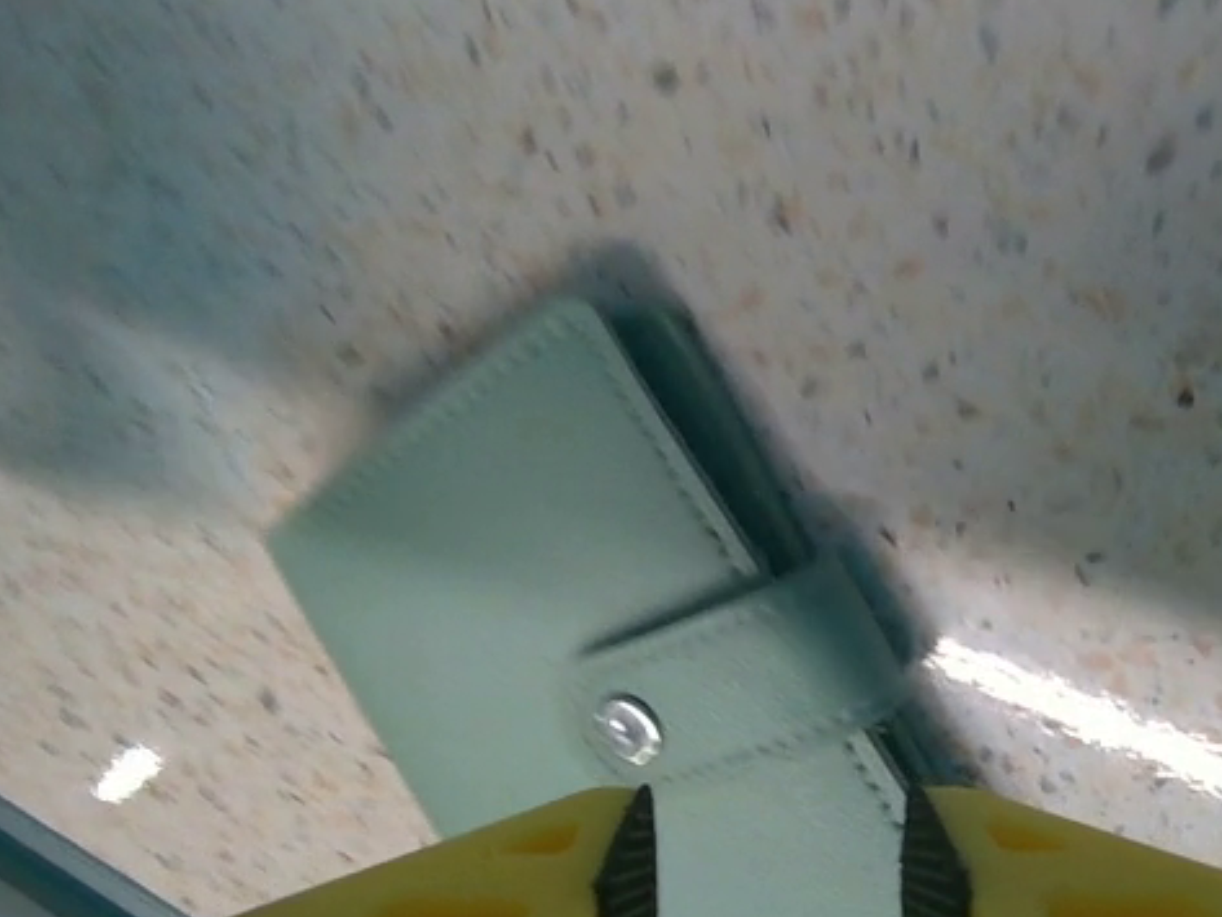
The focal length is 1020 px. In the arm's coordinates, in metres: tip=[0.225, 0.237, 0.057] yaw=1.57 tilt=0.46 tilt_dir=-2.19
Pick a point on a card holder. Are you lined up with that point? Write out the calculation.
Card holder: at (515, 579)
Going straight down, the gripper lands at: (888, 678)
Error right in the image ≈ -0.053 m
Error up in the image ≈ 0.008 m
Image right, in the arm's axes = (cos(yaw), sin(yaw)) = (cos(1.57), sin(1.57)) = (0.001, 1.000)
Image up, in the arm's axes = (-sin(yaw), cos(yaw)) = (-1.000, 0.001)
Move = error right · image right + error up · image up = -0.053 · (0.001, 1.000) + 0.008 · (-1.000, 0.001) = (-0.008, -0.053) m
Goal = tip + move = (0.225, 0.237) + (-0.008, -0.053) = (0.217, 0.184) m
Distance to move = √((-0.008)² + (-0.053)²) = 0.054 m
Lined up (within 0.02 m)? 0.054 ≥ 0.02, so no
